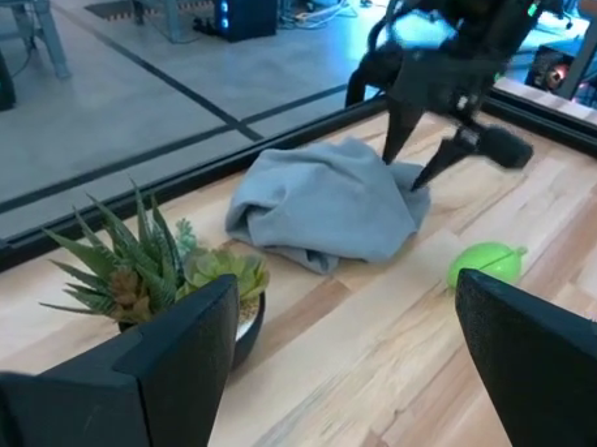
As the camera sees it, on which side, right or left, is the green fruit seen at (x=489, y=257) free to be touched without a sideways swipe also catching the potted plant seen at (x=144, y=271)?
Right
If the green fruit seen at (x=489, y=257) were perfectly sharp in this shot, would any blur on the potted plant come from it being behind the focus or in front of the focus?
In front of the focus
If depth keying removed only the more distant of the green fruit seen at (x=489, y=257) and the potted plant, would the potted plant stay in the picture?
Yes
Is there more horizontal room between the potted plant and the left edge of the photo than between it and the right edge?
No
